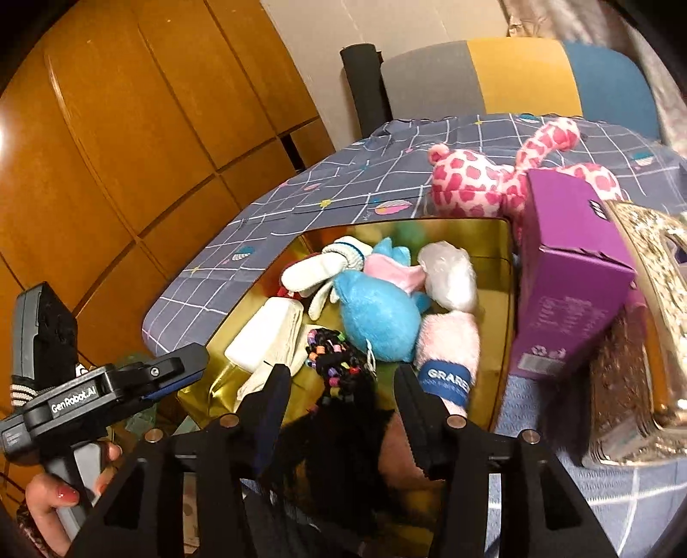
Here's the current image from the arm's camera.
Q1. Please tell me whether the black beaded wig at (339, 378) or pixel (342, 179) is farther from the camera.
A1. Pixel (342, 179).

Q2. Depth-wise, how much farther is pixel (208, 381) than pixel (438, 333), in centimeters? A rough figure will do.
A2. 9 cm.

Q3. what depth is pixel (272, 234) at
Give it in centimeters. A rough figure will do.
A3. 54 cm.

Q4. What distance is there between pixel (208, 381) and the black beaded wig at (339, 378), in centimeters? A rough figure will do.
A4. 17 cm.

Q5. which of pixel (400, 123) and pixel (408, 153) does the camera see from farther away
A5. Pixel (400, 123).

Q6. Please report the distance between the lens and pixel (274, 235). Give it in centimeters. A rough figure will do.
A6. 53 cm.

